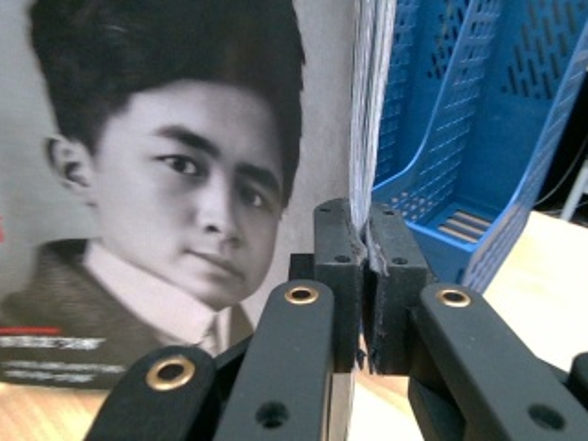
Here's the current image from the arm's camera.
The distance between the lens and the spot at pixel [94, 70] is 12.6 centimetres.
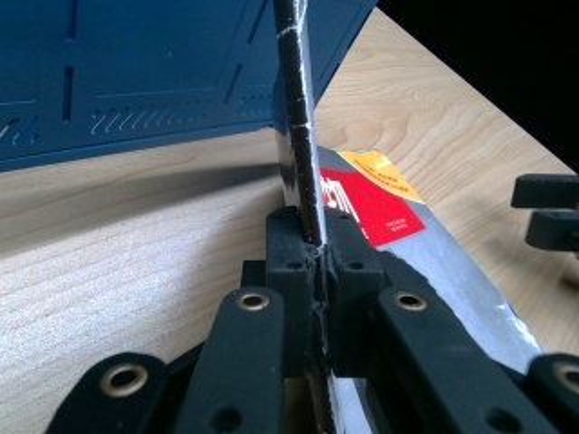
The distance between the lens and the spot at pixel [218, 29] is 16.8 centimetres.
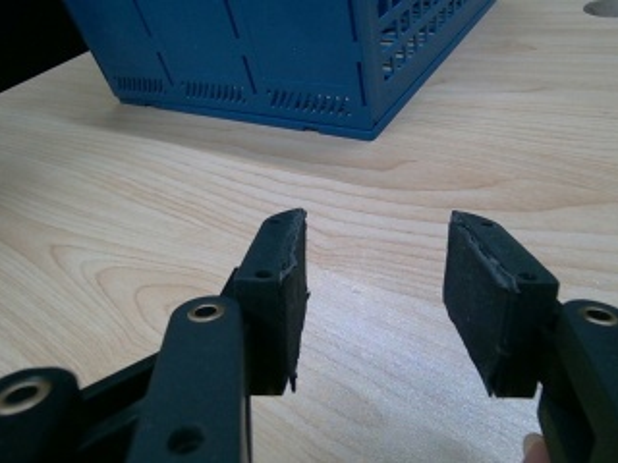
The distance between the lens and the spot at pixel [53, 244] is 23.7 centimetres.
